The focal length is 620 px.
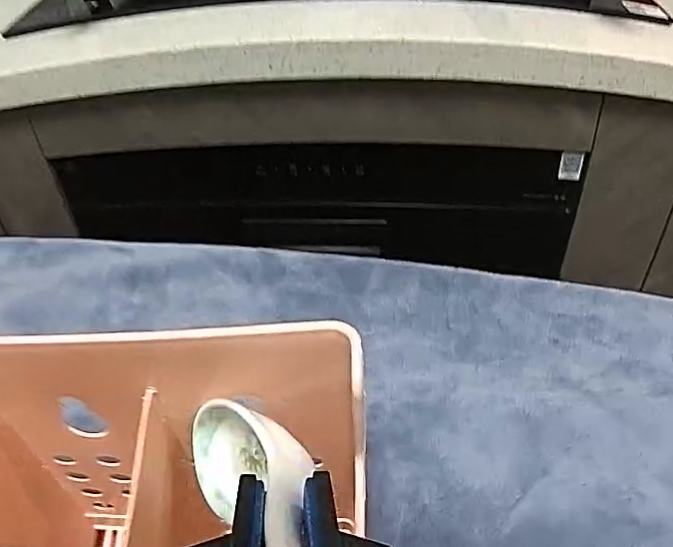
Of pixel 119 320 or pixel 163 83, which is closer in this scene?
pixel 119 320

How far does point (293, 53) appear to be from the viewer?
1.749 ft

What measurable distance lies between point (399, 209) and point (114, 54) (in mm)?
341

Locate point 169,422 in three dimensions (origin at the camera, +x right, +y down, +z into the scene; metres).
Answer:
(-0.051, 0.046, 0.182)

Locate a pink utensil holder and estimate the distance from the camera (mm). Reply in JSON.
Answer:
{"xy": [45, 469], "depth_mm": 204}

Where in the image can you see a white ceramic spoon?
[251,460]

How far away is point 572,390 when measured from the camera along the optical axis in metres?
0.31

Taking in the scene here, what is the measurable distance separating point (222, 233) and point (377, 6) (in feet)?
1.03

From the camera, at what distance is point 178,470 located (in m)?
0.18

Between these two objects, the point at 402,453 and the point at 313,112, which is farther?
the point at 313,112

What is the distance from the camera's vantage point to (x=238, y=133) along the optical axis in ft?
2.00

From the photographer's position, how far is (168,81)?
0.56 metres

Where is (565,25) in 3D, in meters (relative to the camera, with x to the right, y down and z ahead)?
(0.228, -0.248, 0.549)

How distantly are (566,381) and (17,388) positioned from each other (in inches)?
10.35

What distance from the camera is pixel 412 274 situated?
0.38 m

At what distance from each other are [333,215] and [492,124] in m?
0.21

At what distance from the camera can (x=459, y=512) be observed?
260 millimetres

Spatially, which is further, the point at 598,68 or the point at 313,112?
the point at 313,112

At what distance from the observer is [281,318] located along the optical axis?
359 millimetres
